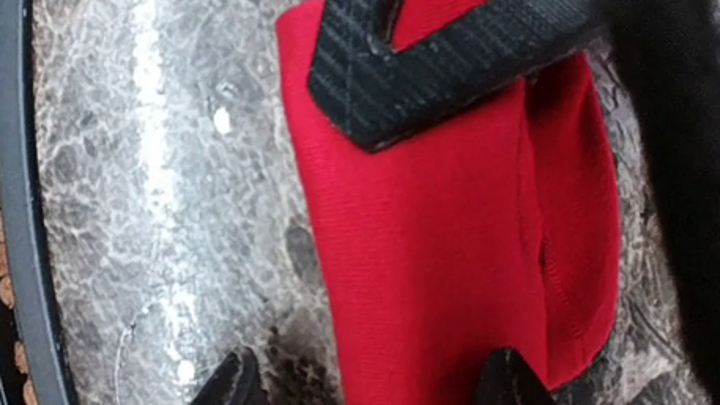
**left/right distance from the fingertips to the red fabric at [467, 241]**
Right by 14 mm

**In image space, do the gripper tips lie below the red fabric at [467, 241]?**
Yes

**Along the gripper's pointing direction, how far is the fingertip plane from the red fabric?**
14 mm

